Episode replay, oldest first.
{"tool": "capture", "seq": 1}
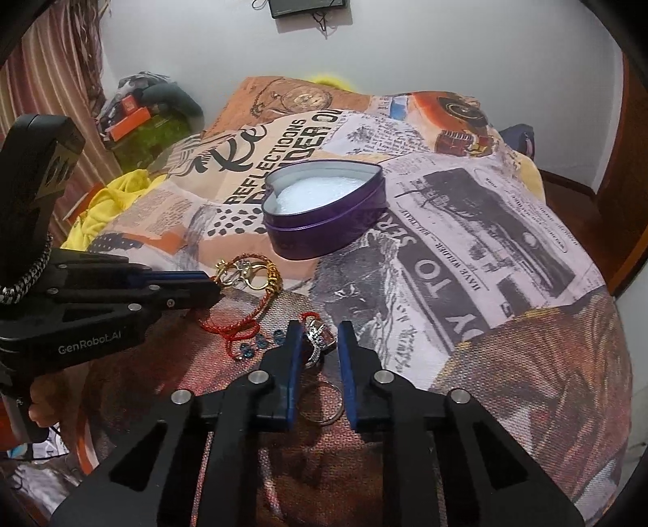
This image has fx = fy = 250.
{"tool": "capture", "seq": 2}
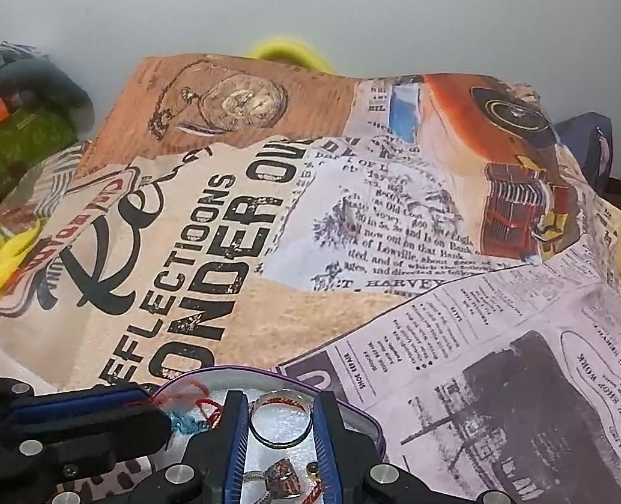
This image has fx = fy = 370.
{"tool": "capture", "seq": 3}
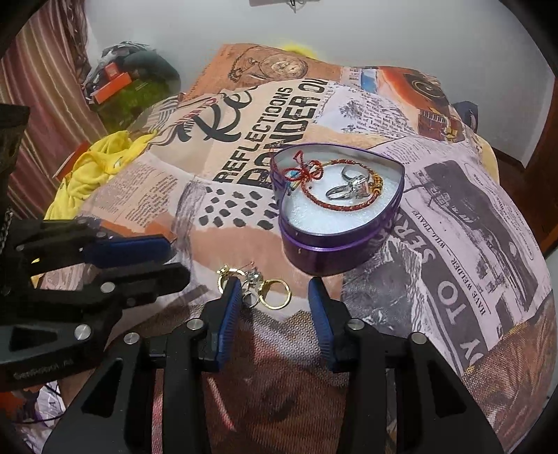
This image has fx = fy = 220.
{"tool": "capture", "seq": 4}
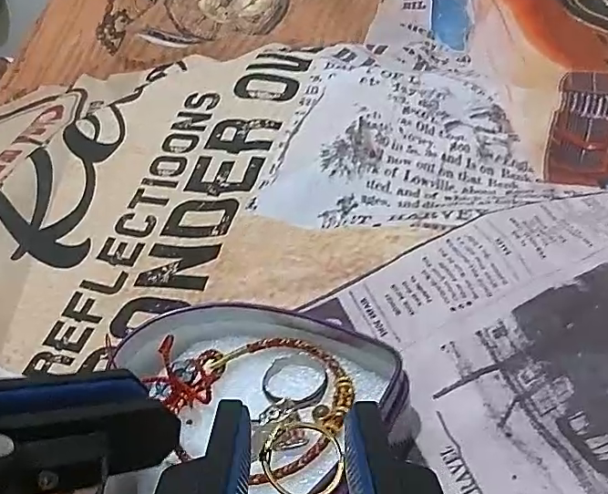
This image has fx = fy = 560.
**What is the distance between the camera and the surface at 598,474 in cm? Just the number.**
15.0

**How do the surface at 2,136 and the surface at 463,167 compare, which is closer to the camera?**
surface at 463,167

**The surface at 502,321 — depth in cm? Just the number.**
20.8

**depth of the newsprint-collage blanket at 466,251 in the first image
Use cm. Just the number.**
14.4

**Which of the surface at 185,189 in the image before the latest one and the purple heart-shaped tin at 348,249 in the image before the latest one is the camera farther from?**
surface at 185,189 in the image before the latest one

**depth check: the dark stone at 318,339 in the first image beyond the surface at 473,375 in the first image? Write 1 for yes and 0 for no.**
1

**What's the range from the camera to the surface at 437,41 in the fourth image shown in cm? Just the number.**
54.9

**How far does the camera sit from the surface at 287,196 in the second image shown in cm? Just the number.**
28.7

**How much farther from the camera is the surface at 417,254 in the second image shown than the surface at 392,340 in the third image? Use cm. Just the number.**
18.8

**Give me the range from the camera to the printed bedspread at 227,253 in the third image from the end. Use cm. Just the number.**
25.6

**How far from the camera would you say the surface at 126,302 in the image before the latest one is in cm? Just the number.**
8.0

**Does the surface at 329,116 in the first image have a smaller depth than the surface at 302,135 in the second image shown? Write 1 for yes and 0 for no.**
1

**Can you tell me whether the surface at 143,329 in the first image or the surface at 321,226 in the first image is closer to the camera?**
surface at 143,329 in the first image

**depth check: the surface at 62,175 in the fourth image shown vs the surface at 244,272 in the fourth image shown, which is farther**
surface at 62,175 in the fourth image shown

